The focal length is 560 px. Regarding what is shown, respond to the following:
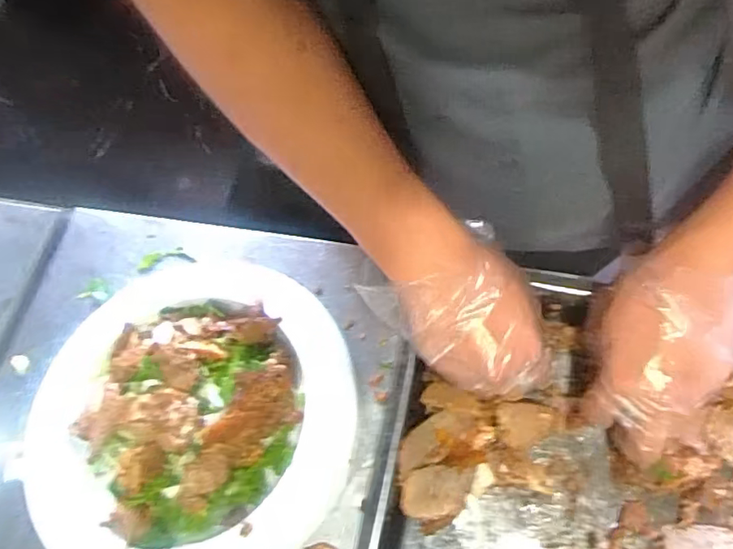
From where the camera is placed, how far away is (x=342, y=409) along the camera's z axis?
1.496ft

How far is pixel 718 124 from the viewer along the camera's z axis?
0.31 m

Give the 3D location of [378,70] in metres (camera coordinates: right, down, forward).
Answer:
(0.009, -0.129, 0.344)

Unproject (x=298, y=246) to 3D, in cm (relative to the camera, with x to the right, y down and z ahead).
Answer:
(-6.2, -2.9, 54.9)

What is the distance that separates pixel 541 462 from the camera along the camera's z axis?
0.44 m

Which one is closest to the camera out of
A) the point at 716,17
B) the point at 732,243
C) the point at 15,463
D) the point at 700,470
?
the point at 716,17

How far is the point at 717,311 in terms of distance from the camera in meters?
0.33

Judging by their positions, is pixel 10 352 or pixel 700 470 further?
pixel 10 352

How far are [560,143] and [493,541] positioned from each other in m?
0.30

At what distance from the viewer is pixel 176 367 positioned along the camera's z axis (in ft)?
1.51

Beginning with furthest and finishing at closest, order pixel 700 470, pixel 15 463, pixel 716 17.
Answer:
pixel 15 463 → pixel 700 470 → pixel 716 17

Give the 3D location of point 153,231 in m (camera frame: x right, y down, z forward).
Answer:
(-0.201, -0.044, 0.576)

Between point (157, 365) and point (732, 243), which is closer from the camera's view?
point (732, 243)

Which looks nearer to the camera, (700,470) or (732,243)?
(732,243)

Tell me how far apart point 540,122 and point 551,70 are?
36 millimetres

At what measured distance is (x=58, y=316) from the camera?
0.55 m

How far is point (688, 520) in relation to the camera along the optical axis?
407 mm

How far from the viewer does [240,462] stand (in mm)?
440

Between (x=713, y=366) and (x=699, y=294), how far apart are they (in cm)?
5.6

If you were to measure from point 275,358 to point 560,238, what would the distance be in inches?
9.72

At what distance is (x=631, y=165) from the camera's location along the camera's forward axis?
0.32 meters

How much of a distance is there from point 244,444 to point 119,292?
0.653 feet

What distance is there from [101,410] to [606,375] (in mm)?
373
